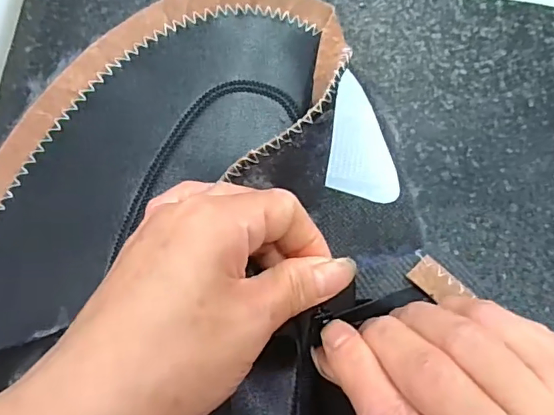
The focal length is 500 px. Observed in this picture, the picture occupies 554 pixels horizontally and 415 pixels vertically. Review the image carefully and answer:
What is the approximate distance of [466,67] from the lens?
10.74 inches

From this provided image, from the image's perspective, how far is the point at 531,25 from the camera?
0.922ft

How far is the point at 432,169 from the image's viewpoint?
0.858 feet

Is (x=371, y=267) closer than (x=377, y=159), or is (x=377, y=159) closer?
(x=371, y=267)

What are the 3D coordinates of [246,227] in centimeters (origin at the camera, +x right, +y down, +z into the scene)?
(-1.1, 0.6, 16.8)

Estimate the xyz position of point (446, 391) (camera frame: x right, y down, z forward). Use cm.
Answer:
(5.2, 5.7, 16.0)

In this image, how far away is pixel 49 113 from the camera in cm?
21.9

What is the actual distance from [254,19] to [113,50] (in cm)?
7.0

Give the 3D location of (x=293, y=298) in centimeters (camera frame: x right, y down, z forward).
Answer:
(0.6, 3.2, 18.1)

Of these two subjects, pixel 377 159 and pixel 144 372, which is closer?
pixel 144 372

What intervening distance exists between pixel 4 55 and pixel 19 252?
9.6 centimetres

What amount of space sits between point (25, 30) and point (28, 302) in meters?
0.13

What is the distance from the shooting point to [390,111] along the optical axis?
0.26 meters

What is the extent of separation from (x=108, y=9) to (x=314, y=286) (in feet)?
0.57

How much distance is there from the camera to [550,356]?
173 mm

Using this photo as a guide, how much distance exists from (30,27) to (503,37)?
0.25 m

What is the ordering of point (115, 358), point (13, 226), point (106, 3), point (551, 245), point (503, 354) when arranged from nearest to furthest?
point (115, 358) → point (503, 354) → point (13, 226) → point (106, 3) → point (551, 245)

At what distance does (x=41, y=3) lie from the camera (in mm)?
237

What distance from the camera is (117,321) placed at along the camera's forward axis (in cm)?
14.5

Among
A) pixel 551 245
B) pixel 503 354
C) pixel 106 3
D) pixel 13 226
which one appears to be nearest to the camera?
pixel 503 354

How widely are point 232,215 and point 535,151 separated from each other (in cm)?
19.1

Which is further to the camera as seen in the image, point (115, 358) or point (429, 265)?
point (429, 265)

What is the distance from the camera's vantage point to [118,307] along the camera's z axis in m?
0.15
